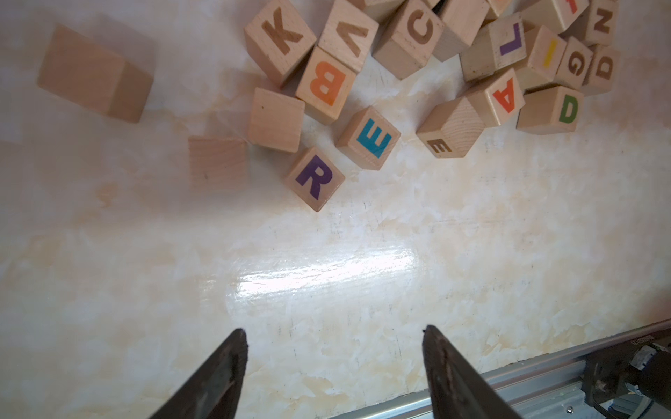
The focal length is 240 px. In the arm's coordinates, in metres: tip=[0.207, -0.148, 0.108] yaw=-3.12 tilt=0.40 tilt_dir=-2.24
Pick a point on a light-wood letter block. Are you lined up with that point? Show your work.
Light-wood letter block: pixel (85, 73)
Where the gripper would land: (300, 254)
Gap right in the picture ≈ -0.108 m
Gap up in the picture ≈ 0.107 m
Picture right, in the arm's axes = (cos(yaw), sin(yaw)) = (cos(-3.12), sin(-3.12)) = (-1.000, -0.022)
Picture up, in the arm's axes = (-sin(yaw), cos(yaw)) = (0.022, -1.000)
Move = gap right × picture right + gap up × picture up = -0.108 × (-1.000, -0.022) + 0.107 × (0.022, -1.000) = (0.110, -0.105) m
Target = tip + move = (0.207, -0.148) + (0.110, -0.105) = (0.317, -0.253) m
Distance to move = √(0.110² + (-0.105)²) = 0.152 m
Lined up (within 0.02 m)? 0.152 ≥ 0.02, so no
